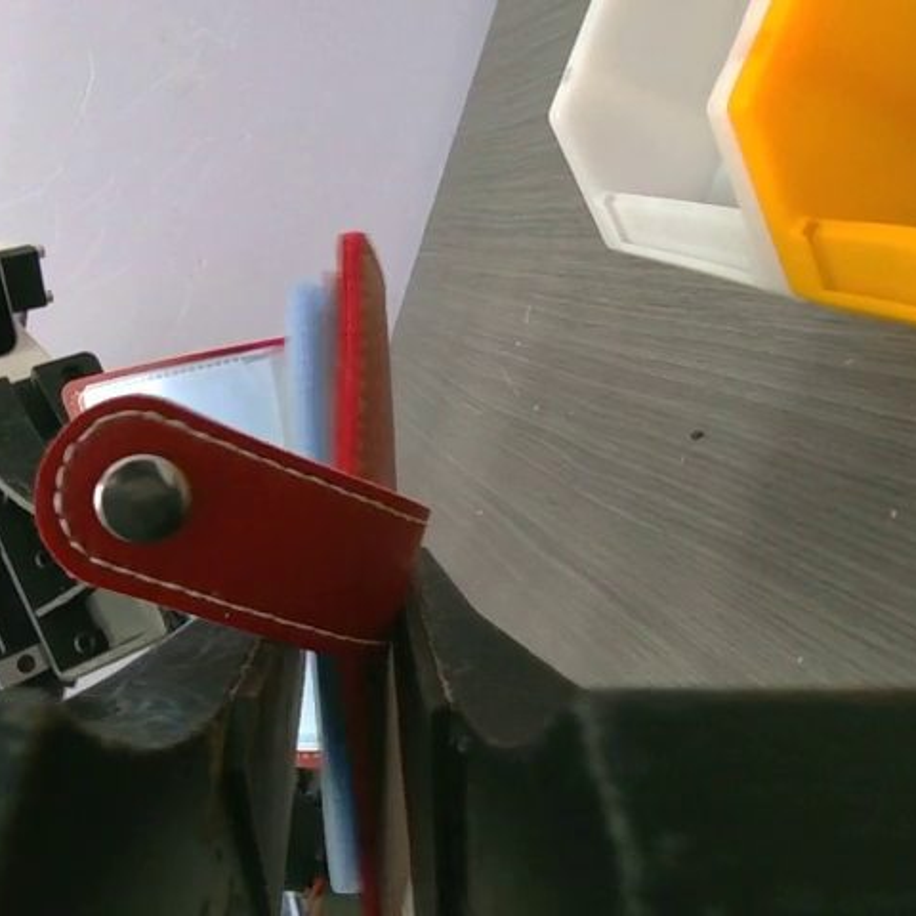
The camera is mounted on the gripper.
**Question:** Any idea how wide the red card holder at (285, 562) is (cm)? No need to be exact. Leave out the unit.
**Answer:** 2

